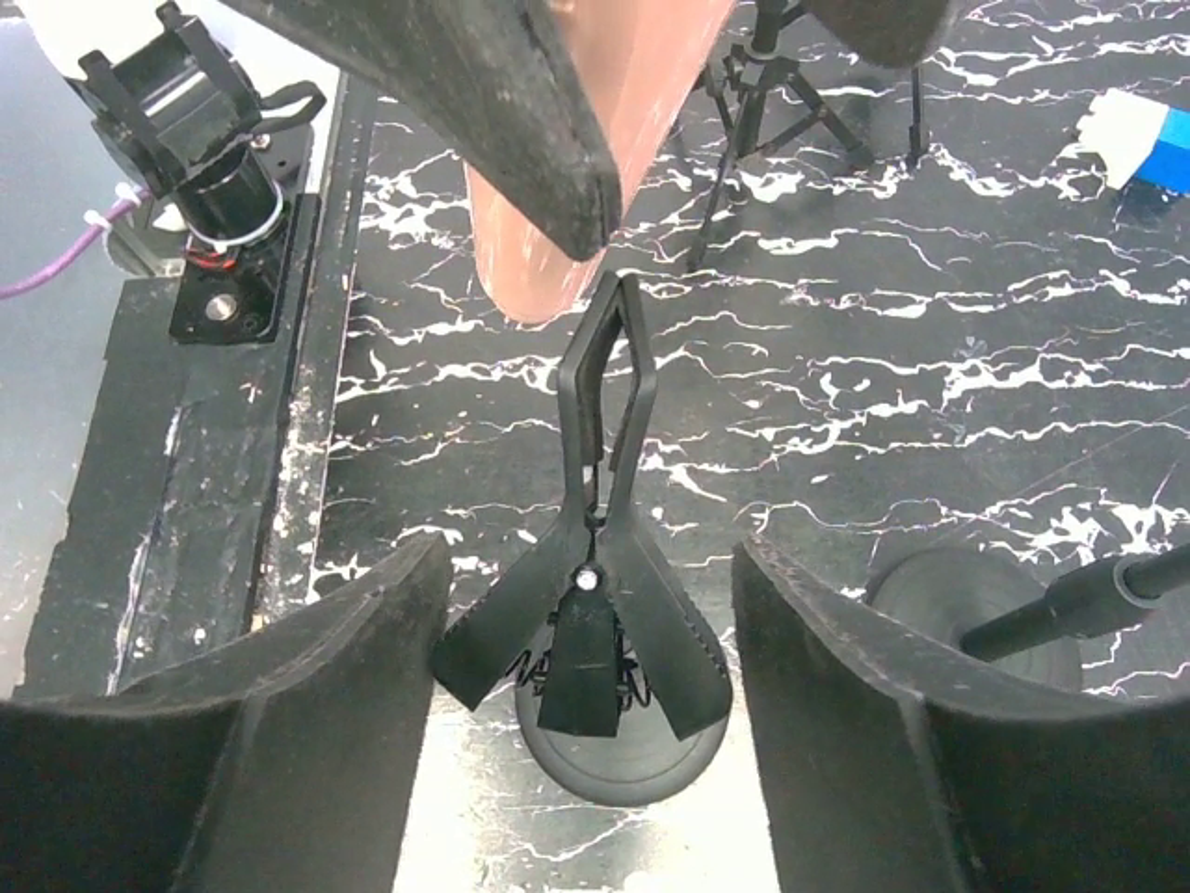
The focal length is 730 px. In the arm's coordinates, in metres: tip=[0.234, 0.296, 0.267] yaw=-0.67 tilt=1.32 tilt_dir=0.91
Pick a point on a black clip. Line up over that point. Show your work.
Black clip: at (597, 577)
Spot straight below the gripper: (588, 550)
Gap right in the image ≈ 0.001 m
Gap up in the image ≈ -0.007 m
Image right, in the arm's axes = (cos(yaw), sin(yaw)) = (cos(-0.67), sin(-0.67)) = (0.784, -0.621)
Image up, in the arm's axes = (-sin(yaw), cos(yaw)) = (0.621, 0.784)
Move = gap right × image right + gap up × image up = 0.001 × (0.784, -0.621) + (-0.007) × (0.621, 0.784) = (-0.004, -0.006) m
New position = tip + move = (0.234, 0.296) + (-0.004, -0.006) = (0.230, 0.290) m
Length of the move = √((-0.004)² + (-0.006)²) = 0.007 m
Lined up before moving (within 0.02 m)? 0.007 < 0.02, so yes
